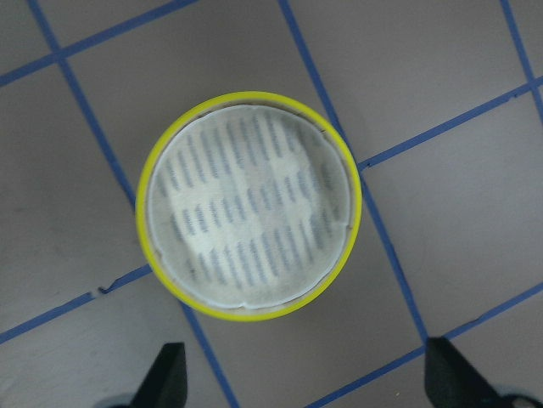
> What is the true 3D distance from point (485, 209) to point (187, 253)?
0.355 metres.
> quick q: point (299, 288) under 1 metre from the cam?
Yes.
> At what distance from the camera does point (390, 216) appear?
0.461 metres.
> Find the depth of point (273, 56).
0.427 metres.
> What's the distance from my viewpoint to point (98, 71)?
0.406 metres.
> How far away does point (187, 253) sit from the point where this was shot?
0.412 metres.
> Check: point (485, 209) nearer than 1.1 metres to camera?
Yes.
